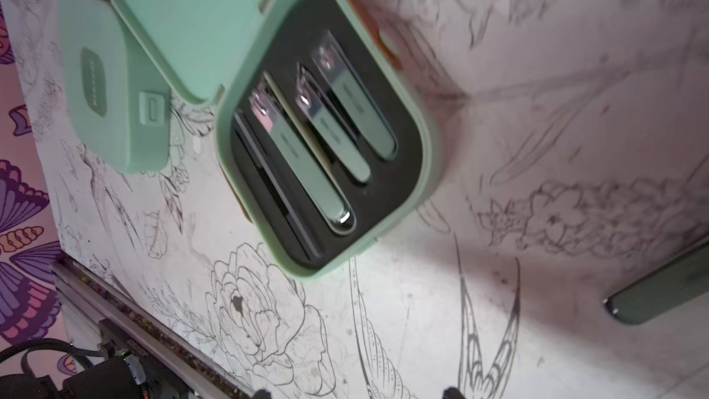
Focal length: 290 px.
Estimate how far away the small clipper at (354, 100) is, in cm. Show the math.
True size ≈ 5.7 cm
Edges: (320, 43), (390, 159)
Apparent size = √((390 - 320)² + (159 - 43)²) = 135 px
Distance = focal length · true size / apparent size = 290 · 5.7 / 135 = 12.2 cm
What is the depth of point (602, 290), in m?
0.10
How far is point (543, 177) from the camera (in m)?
0.11
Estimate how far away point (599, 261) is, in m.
0.10
